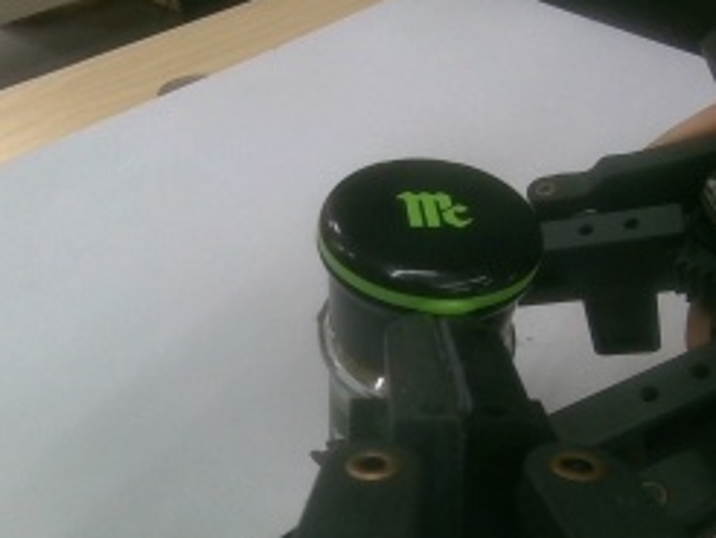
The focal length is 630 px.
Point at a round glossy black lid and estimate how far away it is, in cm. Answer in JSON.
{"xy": [429, 231], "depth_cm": 9.4}
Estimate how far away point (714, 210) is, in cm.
12.9
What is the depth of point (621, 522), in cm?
6.2
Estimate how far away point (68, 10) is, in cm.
173.7
